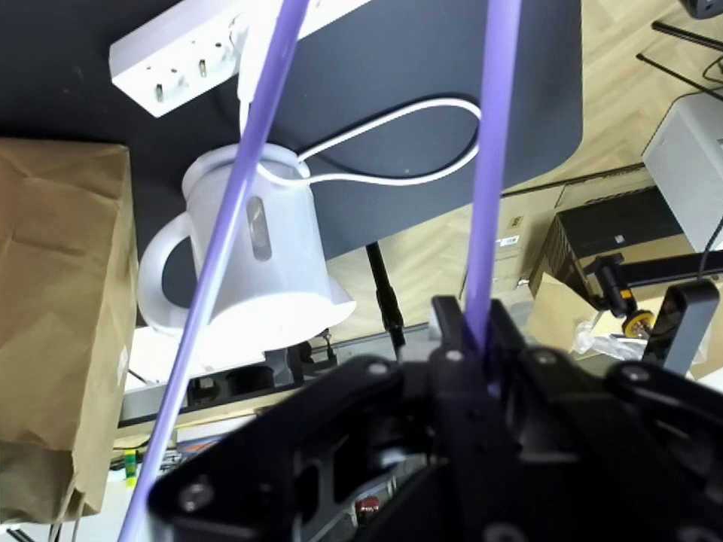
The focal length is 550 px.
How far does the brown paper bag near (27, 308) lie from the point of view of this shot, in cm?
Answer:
38
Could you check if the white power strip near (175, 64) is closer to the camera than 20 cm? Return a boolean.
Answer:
false
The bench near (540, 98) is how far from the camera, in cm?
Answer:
60
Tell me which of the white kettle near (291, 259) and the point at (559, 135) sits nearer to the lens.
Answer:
white kettle near (291, 259)
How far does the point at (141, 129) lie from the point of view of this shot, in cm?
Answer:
51
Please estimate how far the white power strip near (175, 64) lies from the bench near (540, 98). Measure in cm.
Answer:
38
